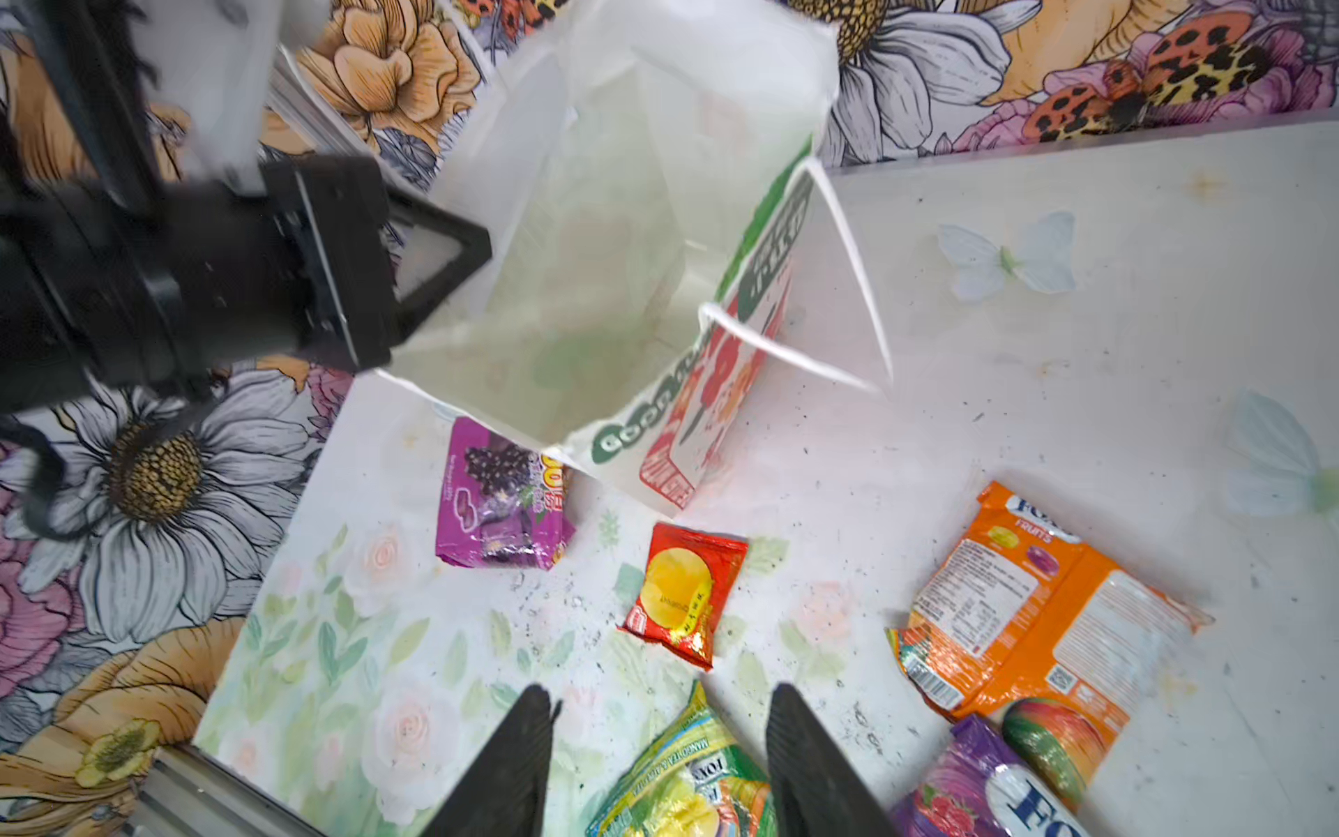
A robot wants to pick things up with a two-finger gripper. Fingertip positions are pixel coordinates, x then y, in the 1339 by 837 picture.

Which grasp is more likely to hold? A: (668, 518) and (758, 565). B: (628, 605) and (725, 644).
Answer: B

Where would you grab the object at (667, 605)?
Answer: [[642, 565], [735, 610]]

